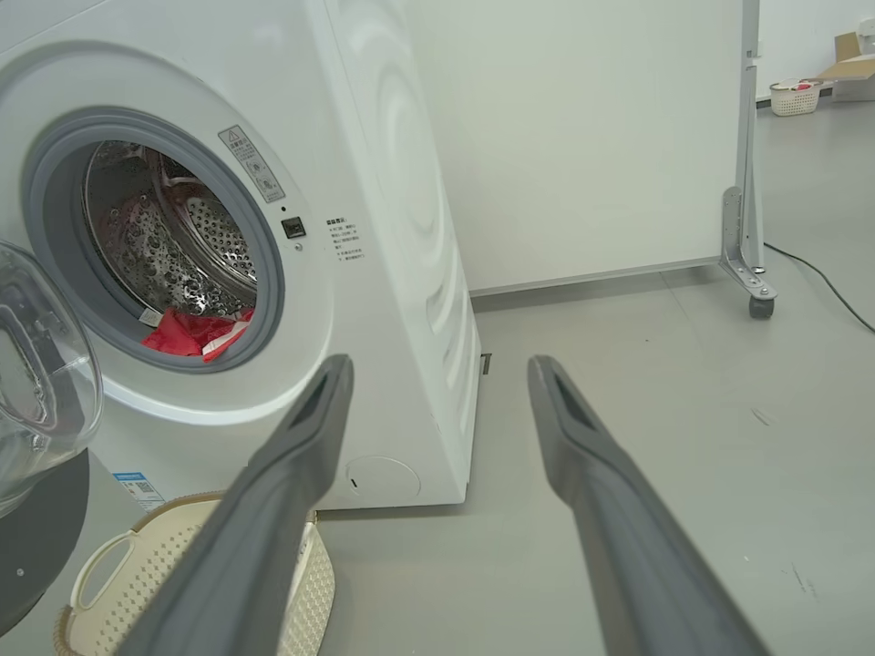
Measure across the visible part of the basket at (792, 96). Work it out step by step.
Physical span ~ 19.2 cm
Edges: (771, 99), (818, 94)
Span in pixels = sqrt((818 - 771)**2 + (99 - 94)**2) = 47 px
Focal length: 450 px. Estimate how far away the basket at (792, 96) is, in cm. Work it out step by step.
Depth = focal length * physical span / span in pixels = 450 * 19.2 / 47 = 183.8 cm
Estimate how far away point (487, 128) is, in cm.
87.9
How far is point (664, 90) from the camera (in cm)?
80.0
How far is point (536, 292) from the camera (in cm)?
109.5
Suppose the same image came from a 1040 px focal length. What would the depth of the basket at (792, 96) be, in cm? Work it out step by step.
Depth = focal length * physical span / span in pixels = 1040 * 19.2 / 47 = 424.9 cm
